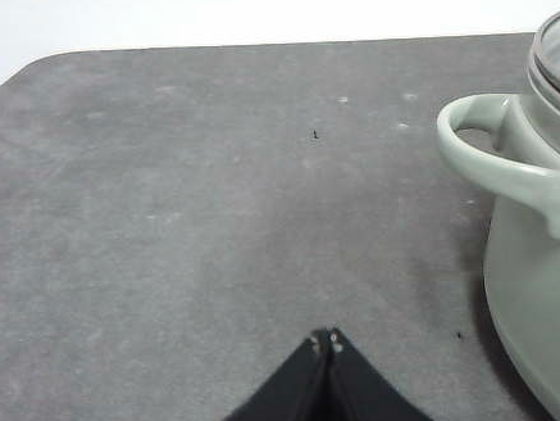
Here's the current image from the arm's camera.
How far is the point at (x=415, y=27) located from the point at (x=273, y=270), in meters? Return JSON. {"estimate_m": 0.512}
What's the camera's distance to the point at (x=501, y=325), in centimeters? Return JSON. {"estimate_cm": 24.6}
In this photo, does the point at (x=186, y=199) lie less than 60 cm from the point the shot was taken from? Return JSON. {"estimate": true}
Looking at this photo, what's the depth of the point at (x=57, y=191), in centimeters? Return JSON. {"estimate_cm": 46.2}
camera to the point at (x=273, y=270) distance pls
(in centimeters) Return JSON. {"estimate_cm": 35.4}
